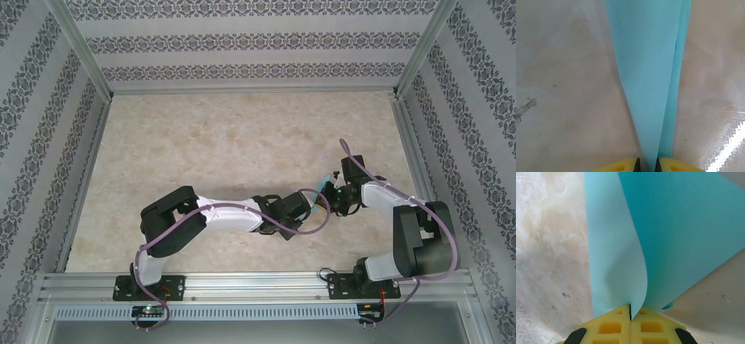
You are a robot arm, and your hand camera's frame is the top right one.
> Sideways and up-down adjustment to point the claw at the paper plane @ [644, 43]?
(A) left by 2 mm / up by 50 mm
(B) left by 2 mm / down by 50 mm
A
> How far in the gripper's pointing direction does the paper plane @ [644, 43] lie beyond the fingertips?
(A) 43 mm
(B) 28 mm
B
